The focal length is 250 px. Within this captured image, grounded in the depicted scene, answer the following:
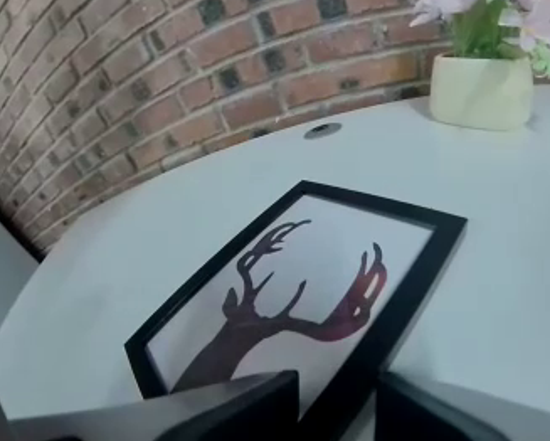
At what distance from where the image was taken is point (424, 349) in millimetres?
99

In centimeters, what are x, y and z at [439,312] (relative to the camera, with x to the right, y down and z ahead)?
(8.6, 4.8, 10.9)

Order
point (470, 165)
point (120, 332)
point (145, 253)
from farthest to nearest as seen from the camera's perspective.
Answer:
point (145, 253) → point (120, 332) → point (470, 165)

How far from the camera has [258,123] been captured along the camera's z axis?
0.471 metres

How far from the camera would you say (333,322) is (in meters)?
0.128

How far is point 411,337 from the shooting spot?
0.108 meters

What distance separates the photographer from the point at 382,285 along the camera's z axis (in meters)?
0.130

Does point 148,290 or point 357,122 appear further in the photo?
point 357,122

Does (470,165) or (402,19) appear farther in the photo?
(402,19)

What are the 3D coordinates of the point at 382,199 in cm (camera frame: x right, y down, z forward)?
(8.0, -1.7, 17.8)

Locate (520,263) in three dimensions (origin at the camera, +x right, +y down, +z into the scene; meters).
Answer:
(0.142, 0.022, 0.103)

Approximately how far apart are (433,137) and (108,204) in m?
0.688

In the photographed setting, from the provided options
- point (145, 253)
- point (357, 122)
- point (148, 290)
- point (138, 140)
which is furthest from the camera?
point (138, 140)

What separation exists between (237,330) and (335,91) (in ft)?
1.327

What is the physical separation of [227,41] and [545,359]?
0.524 meters

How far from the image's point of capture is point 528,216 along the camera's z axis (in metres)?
0.122

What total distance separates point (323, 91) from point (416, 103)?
0.155m

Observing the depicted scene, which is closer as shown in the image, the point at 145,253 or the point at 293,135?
the point at 145,253

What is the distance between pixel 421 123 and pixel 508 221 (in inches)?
7.84

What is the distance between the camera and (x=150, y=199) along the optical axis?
458 millimetres

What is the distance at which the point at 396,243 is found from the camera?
14.3 centimetres

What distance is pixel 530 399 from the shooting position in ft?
0.185

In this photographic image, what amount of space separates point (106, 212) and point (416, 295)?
629 millimetres
